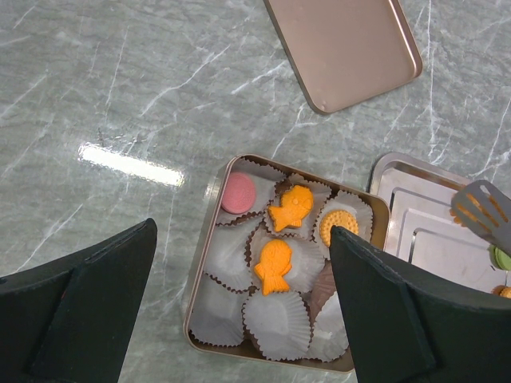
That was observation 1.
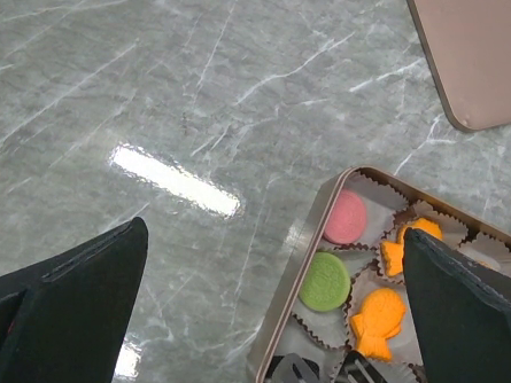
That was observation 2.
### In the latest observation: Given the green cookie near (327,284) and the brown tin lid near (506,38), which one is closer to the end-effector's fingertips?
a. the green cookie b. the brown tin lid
a.

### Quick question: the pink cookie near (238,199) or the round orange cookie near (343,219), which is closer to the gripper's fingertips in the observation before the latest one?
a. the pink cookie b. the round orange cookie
a.

